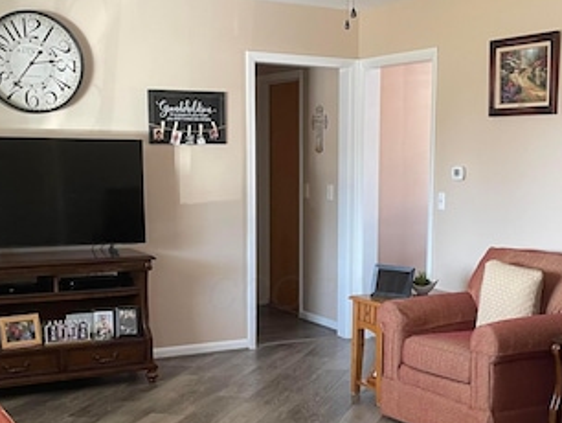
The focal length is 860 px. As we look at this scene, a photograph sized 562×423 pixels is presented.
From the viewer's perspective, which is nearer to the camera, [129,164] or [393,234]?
[129,164]

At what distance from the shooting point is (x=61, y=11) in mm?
5426

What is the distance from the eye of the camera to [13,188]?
5.01m

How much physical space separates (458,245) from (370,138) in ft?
4.14

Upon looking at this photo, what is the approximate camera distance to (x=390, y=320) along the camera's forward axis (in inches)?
172

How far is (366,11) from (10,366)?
3.44 m

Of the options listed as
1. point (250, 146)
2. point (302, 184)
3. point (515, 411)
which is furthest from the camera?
point (302, 184)

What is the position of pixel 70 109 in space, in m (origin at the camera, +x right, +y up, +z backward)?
(-1.29, 0.62, -5.46)

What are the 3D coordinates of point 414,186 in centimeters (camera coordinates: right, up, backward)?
(106, 19, -684)

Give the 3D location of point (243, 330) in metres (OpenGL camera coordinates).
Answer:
(-0.27, -0.85, -6.13)

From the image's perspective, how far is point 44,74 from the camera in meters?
5.38

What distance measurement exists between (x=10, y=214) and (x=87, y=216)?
44cm

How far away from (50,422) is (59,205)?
51.5 inches

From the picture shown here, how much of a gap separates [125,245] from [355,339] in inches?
66.4

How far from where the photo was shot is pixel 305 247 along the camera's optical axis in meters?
7.22

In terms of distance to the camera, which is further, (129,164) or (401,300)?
(129,164)

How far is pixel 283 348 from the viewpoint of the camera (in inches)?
243

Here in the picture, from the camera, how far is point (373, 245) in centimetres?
648

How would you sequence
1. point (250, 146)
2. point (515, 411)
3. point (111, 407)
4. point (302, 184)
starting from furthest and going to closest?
point (302, 184) → point (250, 146) → point (111, 407) → point (515, 411)

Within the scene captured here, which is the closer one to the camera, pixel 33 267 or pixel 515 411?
pixel 515 411

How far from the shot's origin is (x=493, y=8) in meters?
5.18

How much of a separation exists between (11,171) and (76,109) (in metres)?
0.67

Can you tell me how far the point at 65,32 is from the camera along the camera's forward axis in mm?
5417
